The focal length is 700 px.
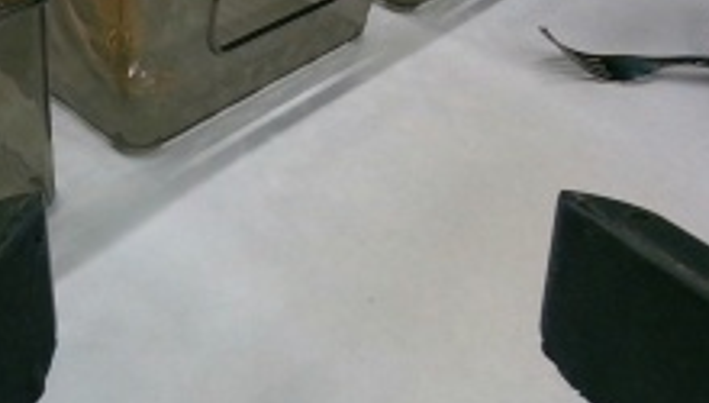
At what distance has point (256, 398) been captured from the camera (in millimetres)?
187

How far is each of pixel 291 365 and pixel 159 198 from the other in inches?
3.02

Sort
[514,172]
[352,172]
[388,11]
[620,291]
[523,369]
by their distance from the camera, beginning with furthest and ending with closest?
[388,11]
[514,172]
[352,172]
[523,369]
[620,291]

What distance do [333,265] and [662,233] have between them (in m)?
0.147

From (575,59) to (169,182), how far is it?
22.4 centimetres

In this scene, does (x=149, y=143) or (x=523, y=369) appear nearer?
(x=523, y=369)

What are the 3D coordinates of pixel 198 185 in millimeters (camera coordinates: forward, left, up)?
(243, 56, 6)

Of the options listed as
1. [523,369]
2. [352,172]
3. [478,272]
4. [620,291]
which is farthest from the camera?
[352,172]

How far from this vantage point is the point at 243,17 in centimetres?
32.7

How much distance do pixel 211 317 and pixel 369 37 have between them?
7.49 inches

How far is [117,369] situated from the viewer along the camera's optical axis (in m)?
0.183

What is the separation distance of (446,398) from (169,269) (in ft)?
0.294

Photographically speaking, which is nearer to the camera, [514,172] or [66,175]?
[66,175]

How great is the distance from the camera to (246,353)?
197 millimetres

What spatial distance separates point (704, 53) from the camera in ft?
1.332

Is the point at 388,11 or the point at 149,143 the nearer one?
the point at 149,143

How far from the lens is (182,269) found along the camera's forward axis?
0.701 feet

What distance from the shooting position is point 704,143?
0.335 metres

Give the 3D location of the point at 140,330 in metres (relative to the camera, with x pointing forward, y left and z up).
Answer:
(0.194, 0.061, -0.037)

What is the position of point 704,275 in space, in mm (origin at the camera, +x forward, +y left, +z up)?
(81, -36, -8)

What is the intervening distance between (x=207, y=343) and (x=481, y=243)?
10.6 centimetres

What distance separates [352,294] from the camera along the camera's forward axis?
0.731 ft

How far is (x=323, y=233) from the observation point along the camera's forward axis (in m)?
0.240
